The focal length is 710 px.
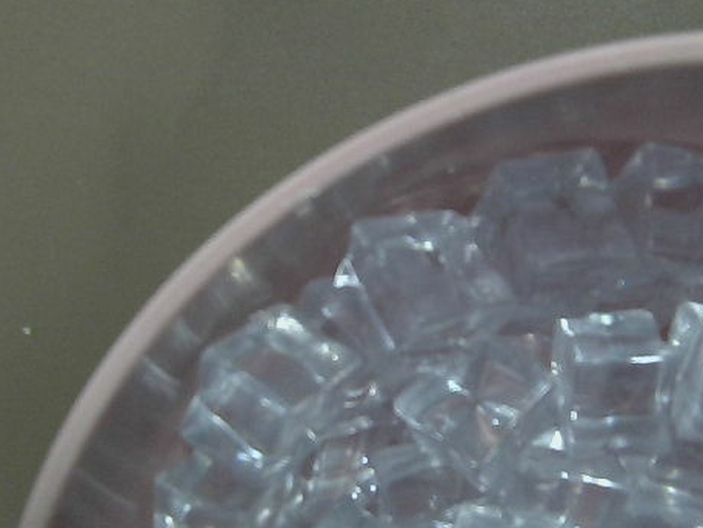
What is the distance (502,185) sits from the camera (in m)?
0.159

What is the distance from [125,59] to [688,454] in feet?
0.530

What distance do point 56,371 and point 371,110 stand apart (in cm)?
11.1

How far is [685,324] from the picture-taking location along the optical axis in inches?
5.55

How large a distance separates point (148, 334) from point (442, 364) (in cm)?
8.5

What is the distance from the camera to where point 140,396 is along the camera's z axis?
0.416 feet

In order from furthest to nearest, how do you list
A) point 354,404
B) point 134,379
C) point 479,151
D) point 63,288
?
1. point 63,288
2. point 479,151
3. point 354,404
4. point 134,379

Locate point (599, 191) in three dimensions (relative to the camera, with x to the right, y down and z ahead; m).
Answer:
(0.053, -0.015, 0.150)

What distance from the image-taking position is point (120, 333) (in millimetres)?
195

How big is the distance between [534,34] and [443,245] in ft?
0.207

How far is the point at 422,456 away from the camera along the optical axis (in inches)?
5.73

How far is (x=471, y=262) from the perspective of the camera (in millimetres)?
150

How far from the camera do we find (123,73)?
18.7 centimetres

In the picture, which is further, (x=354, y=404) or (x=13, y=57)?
(x=13, y=57)

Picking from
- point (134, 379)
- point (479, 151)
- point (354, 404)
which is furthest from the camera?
point (479, 151)

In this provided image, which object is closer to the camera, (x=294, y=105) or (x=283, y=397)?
(x=283, y=397)

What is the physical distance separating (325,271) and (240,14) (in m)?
0.070

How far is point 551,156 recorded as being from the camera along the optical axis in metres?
0.154

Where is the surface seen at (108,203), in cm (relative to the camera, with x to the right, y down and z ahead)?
(-6.3, -1.6, 19.1)

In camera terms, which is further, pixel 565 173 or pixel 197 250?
pixel 197 250

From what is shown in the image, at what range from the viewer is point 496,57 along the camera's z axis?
17.8cm

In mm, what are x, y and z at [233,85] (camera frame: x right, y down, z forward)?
(-30, -45, 185)

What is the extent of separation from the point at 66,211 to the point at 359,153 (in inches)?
3.10
